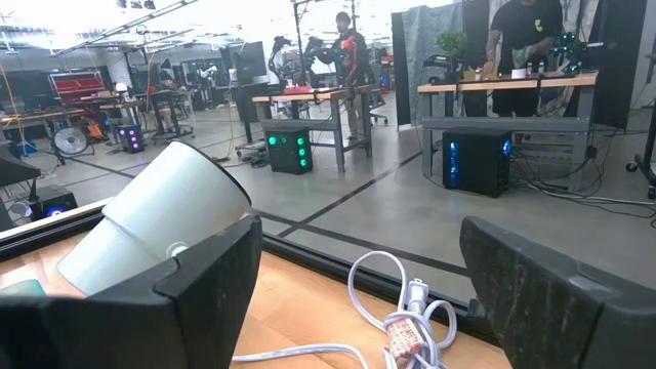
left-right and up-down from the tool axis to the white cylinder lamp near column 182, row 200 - 13.7cm to the left; 5.7cm down.
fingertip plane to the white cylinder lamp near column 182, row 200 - 16.8cm.
